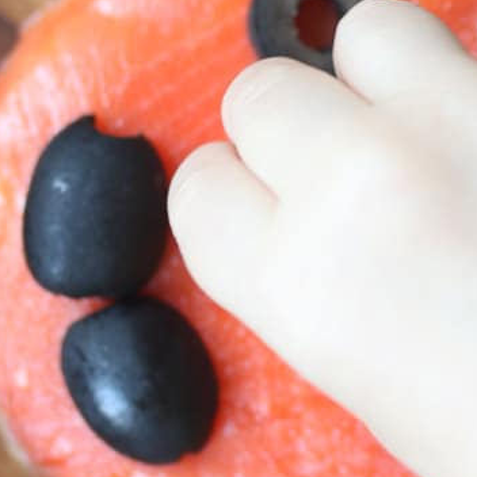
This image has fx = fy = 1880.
(1) narrower than 0.3 inches, the black olive seen at <94, 213>?
(A) Yes
(B) No
Solution: (B)
(2) Report the depth value at the sliced olive ring seen at <305, 6>.
(A) 25.1 inches
(B) 10.0 inches
(C) 15.8 inches
(D) 6.3 inches
Solution: (B)
